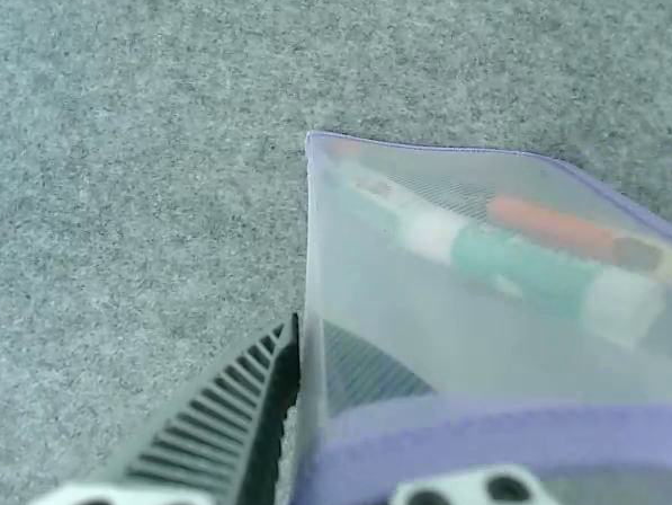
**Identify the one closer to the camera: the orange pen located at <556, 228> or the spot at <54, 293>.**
orange pen located at <556, 228>

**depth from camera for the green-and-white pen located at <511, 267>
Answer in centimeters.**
20.6

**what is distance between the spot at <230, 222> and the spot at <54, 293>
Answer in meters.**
0.097

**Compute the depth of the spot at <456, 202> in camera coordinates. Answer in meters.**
0.235

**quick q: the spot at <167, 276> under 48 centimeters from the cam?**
Yes

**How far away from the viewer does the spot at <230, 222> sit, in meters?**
0.267

